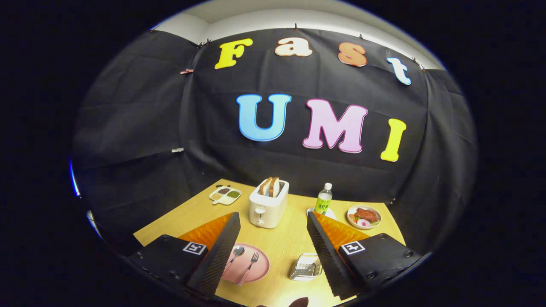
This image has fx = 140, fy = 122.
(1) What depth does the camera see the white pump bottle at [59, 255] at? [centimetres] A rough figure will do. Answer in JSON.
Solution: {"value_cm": null}
